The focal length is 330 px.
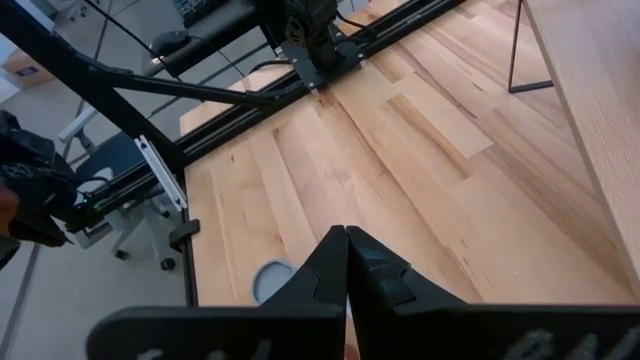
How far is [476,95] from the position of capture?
0.48m

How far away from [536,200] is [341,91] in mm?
372

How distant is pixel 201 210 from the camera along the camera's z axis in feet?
1.89

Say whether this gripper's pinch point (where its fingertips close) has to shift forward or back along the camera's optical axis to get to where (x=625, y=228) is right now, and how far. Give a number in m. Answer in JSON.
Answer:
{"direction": "forward", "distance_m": 0.089}

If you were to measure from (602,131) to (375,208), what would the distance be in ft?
0.84

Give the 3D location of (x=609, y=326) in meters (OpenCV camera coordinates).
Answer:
(0.032, 0.016, 0.035)

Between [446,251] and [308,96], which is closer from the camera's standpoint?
[446,251]

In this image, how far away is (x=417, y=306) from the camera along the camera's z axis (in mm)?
58

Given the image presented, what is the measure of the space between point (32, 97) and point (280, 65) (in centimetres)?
508.0

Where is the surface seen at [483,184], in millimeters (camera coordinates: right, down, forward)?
(206, 2, 404)

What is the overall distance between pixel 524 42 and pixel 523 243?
341mm

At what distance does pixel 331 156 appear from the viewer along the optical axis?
1.730 feet

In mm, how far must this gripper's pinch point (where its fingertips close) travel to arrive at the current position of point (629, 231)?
200

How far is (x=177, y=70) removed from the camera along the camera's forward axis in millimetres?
882

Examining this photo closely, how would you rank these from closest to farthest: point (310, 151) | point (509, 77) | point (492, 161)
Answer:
point (492, 161)
point (509, 77)
point (310, 151)

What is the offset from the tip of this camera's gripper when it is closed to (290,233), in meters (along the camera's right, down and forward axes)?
(-0.052, 0.055, 0.366)

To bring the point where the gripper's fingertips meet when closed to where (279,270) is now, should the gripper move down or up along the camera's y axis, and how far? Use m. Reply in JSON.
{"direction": "down", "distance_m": 0.093}

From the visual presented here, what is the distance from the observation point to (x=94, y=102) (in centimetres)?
51.5

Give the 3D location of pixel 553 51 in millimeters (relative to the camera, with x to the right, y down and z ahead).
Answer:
(216, -121, 295)

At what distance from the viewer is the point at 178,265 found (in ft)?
5.46

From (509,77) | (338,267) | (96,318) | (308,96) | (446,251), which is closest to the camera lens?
(338,267)

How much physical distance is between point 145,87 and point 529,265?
598mm

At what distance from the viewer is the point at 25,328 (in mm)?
1846

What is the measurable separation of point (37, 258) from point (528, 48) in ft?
9.60

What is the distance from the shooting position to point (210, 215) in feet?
1.84

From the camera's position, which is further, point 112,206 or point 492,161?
point 112,206

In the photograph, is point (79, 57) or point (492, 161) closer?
point (492, 161)
